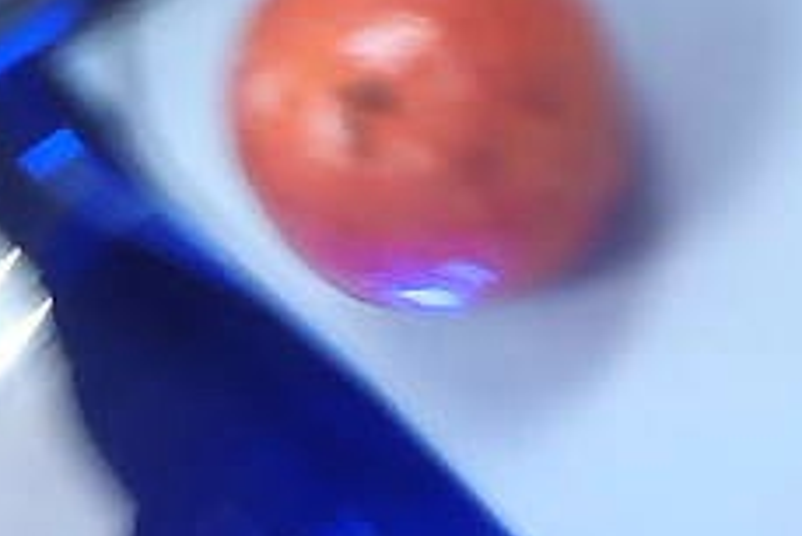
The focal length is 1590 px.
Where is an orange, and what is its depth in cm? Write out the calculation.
Location: (429, 110)
Edge pixels: (250, 185), (611, 41)
Apparent size = sqrt((611 - 250)^2 + (185 - 41)^2) = 389 px
True size ≈ 7.3 cm
Distance = focal length * true size / apparent size = 1590 * 7.3 / 389 = 29.8 cm
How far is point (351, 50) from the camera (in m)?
0.287
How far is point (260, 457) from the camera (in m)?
1.076
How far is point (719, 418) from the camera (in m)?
0.298
